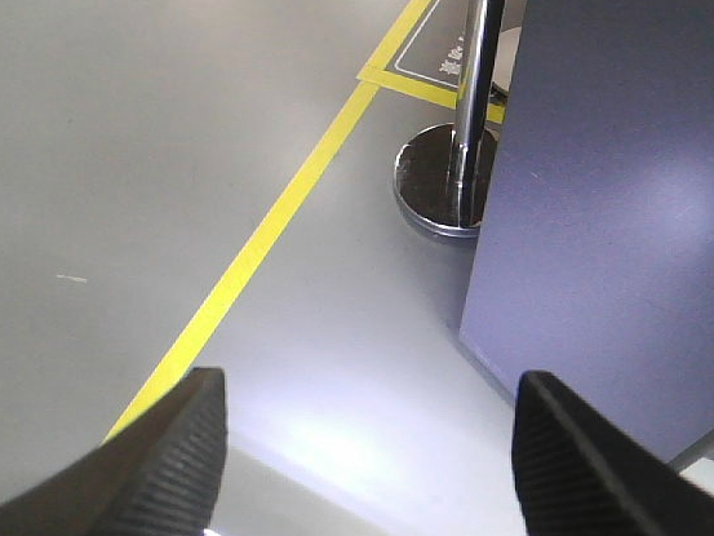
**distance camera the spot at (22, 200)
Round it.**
About 149 cm

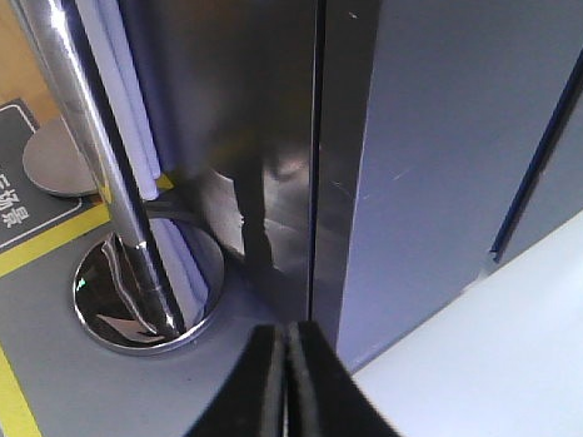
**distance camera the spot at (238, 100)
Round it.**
About 80 cm

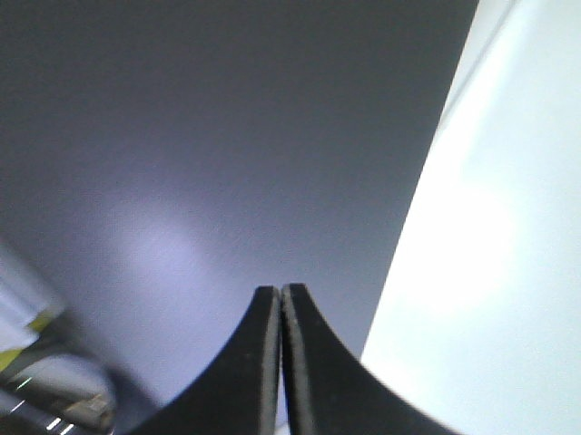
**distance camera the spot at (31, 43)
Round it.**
About 26 cm

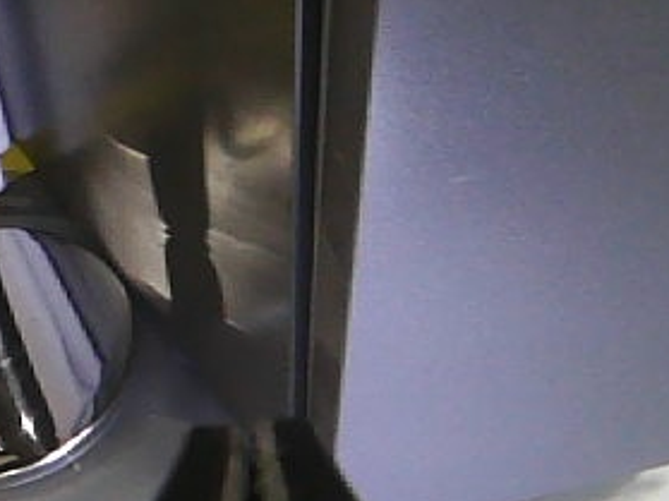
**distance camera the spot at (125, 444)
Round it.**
About 121 cm

